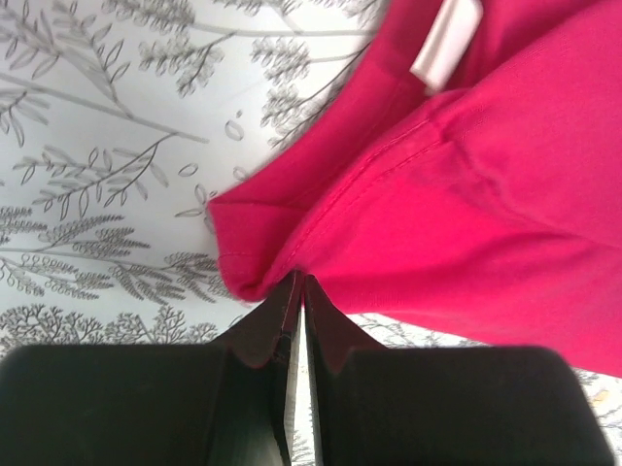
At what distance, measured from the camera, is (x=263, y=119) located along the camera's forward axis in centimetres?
12.9

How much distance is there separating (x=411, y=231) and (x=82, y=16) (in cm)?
13.0

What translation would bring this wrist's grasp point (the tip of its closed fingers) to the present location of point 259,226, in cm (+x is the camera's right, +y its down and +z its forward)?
(-1.5, -2.2, -0.8)

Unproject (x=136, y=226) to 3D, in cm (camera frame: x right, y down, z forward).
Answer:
(-6.0, -0.4, 13.6)

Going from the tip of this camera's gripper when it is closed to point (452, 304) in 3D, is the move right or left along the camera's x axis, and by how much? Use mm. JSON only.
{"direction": "right", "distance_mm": 67}

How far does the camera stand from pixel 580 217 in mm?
158

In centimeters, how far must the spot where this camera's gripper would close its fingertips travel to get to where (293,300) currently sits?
3.8

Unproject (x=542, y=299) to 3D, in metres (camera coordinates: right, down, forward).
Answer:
(0.113, 0.030, 0.178)

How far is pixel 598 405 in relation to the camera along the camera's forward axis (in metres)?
0.26

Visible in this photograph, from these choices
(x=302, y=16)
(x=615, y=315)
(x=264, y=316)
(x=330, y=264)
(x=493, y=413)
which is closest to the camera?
(x=493, y=413)

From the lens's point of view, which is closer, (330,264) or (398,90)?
(398,90)

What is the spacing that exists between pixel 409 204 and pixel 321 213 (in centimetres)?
3.7

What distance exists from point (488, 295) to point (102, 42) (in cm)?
17.3

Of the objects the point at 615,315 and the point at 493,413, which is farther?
the point at 615,315

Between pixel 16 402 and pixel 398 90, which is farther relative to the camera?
pixel 398 90

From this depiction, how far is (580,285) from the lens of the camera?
0.585 ft

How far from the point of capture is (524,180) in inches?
5.61

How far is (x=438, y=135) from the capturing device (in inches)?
5.00

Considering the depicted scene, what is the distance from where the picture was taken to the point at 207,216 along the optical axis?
5.51 inches

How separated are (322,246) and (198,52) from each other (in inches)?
3.08

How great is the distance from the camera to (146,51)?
0.11 meters

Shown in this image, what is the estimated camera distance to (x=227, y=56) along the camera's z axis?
119 mm

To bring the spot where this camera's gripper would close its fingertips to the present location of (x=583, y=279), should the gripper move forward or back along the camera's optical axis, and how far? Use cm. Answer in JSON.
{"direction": "forward", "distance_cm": 2.6}

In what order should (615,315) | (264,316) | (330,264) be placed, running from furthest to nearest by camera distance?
(615,315) > (330,264) > (264,316)

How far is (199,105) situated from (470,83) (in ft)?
0.29

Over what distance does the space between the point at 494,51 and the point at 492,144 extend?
0.03m

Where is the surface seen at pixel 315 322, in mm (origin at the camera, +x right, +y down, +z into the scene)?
(3, 21, 93)
